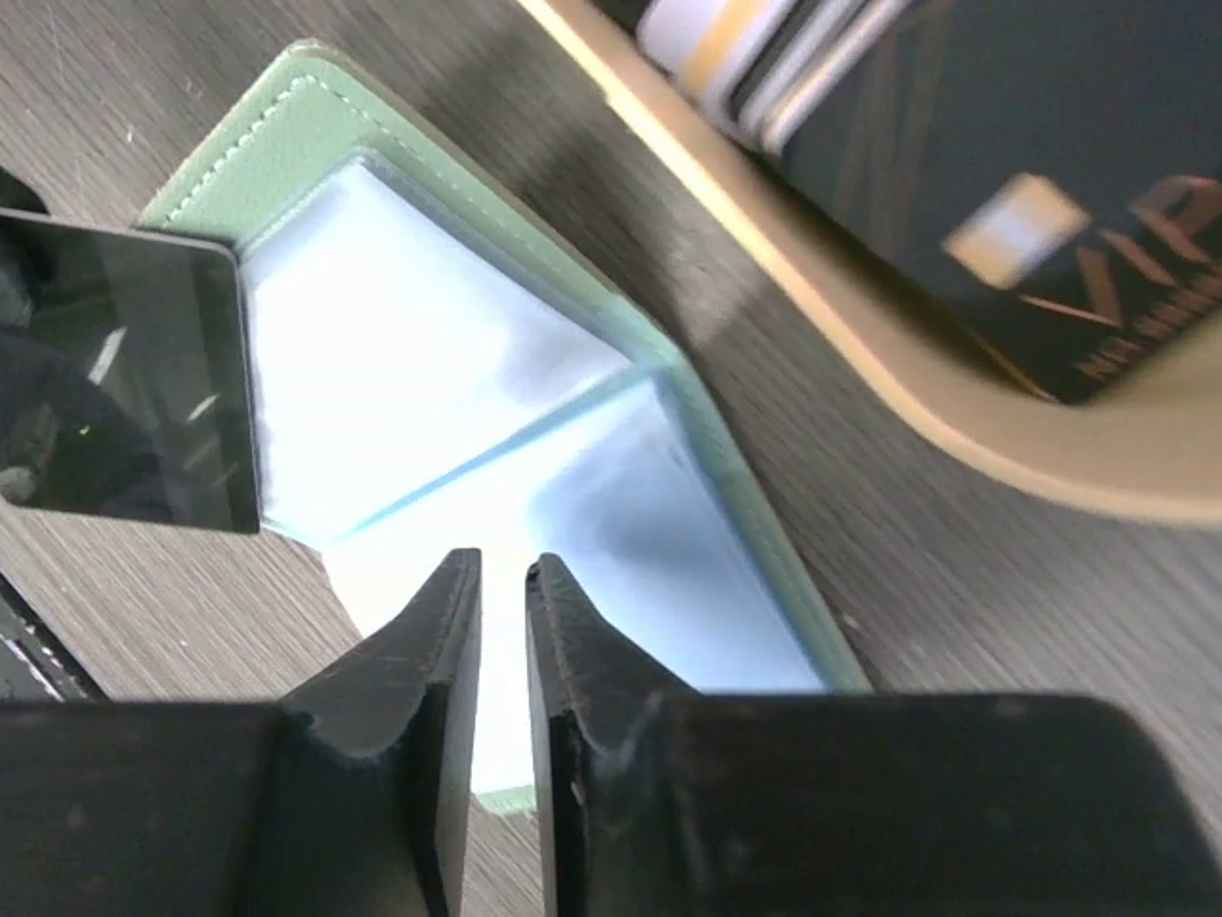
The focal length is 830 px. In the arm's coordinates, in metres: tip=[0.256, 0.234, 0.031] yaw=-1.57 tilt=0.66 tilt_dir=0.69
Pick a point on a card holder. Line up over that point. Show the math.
Card holder: at (421, 287)
Spot straight below the gripper: (534, 534)
Gap right in the image ≈ -0.009 m
Gap up in the image ≈ 0.051 m
Image right, in the arm's axes = (cos(yaw), sin(yaw)) = (cos(-1.57), sin(-1.57)) = (0.001, -1.000)
Image up, in the arm's axes = (-sin(yaw), cos(yaw)) = (1.000, 0.001)
Move = gap right × image right + gap up × image up = -0.009 × (0.001, -1.000) + 0.051 × (1.000, 0.001) = (0.051, 0.009) m
Target = tip + move = (0.256, 0.234) + (0.051, 0.009) = (0.307, 0.243) m
Distance to move = √(0.051² + 0.009²) = 0.052 m
Lined up already (within 0.02 m)? 0.052 ≥ 0.02, so no
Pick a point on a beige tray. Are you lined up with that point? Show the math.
Beige tray: at (1201, 444)
Spot straight below the gripper: (534, 534)
Gap right in the image ≈ 0.090 m
Gap up in the image ≈ 0.043 m
Image right, in the arm's axes = (cos(yaw), sin(yaw)) = (cos(-1.57), sin(-1.57)) = (0.001, -1.000)
Image up, in the arm's axes = (-sin(yaw), cos(yaw)) = (1.000, 0.001)
Move = gap right × image right + gap up × image up = 0.090 × (0.001, -1.000) + 0.043 × (1.000, 0.001) = (0.043, -0.090) m
Target = tip + move = (0.256, 0.234) + (0.043, -0.090) = (0.299, 0.144) m
Distance to move = √(0.043² + (-0.090)²) = 0.100 m
Lined up (within 0.02 m)? 0.100 ≥ 0.02, so no
